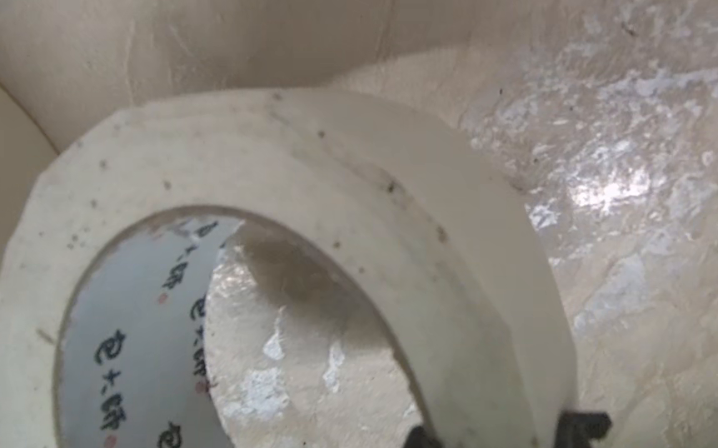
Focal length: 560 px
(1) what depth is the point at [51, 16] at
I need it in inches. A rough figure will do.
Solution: It's roughly 7 inches from the lens.
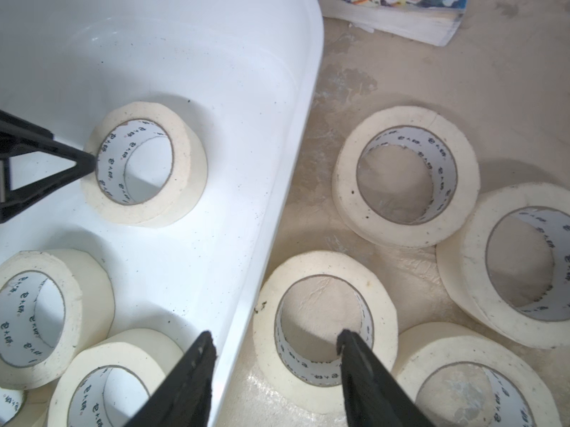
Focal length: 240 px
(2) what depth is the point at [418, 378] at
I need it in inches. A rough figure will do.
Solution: It's roughly 7 inches from the lens.
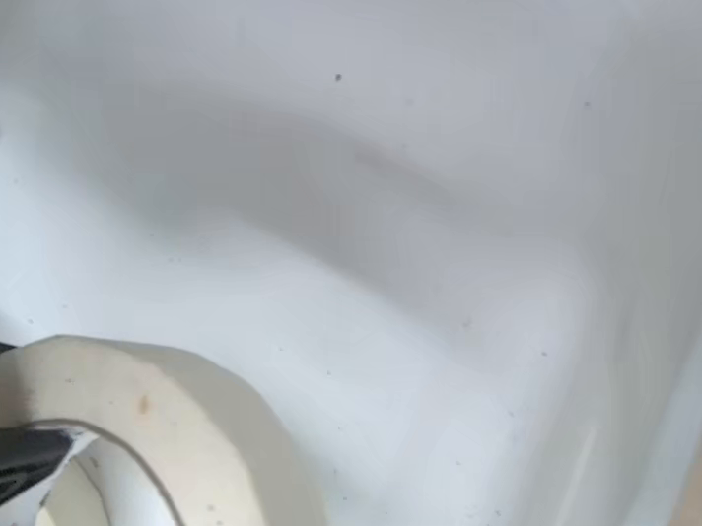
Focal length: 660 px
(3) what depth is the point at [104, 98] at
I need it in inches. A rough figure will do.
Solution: It's roughly 12 inches from the lens.
